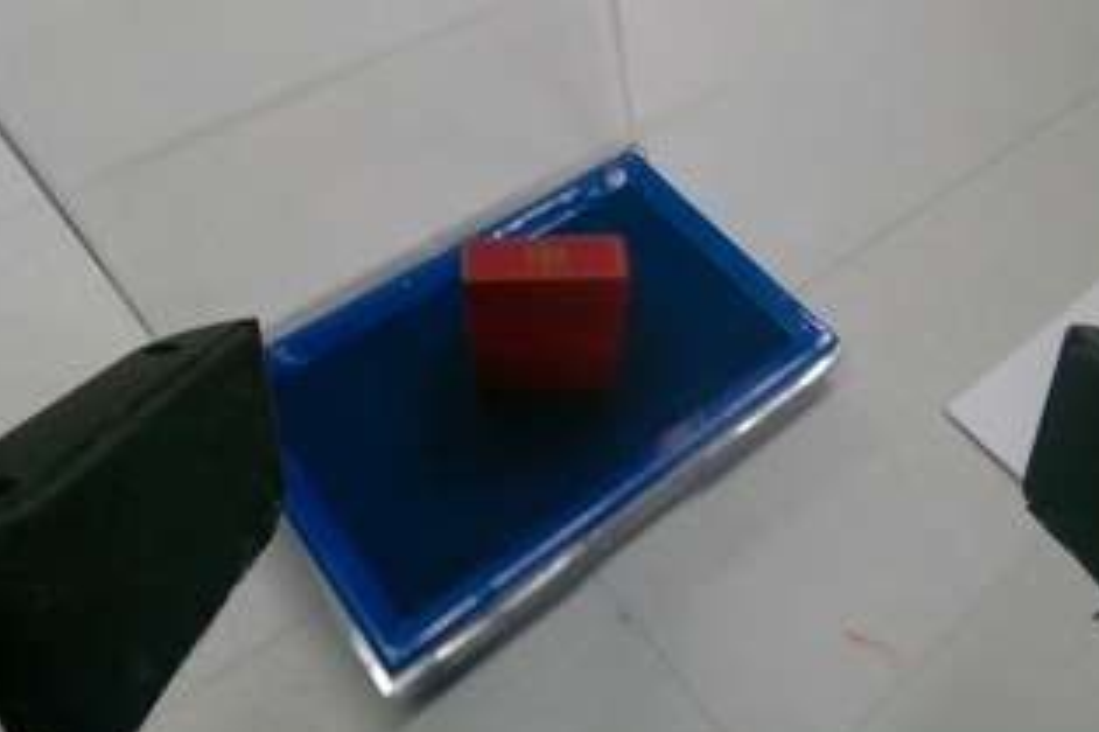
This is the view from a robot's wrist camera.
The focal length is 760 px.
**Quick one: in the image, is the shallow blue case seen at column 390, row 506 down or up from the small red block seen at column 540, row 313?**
down

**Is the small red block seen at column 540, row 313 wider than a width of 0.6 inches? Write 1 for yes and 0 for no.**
1

